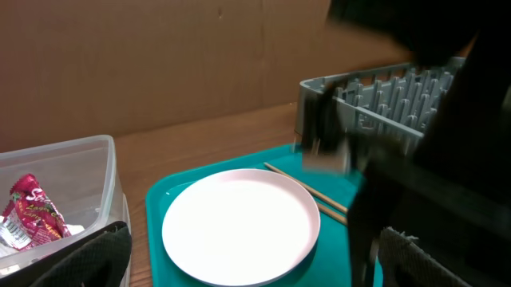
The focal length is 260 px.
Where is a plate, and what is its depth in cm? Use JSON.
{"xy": [240, 228], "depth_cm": 31.4}
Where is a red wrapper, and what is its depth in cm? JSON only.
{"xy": [33, 220], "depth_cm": 24.4}
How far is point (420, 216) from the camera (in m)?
0.106
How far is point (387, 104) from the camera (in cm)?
60.4
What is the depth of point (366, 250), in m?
0.132
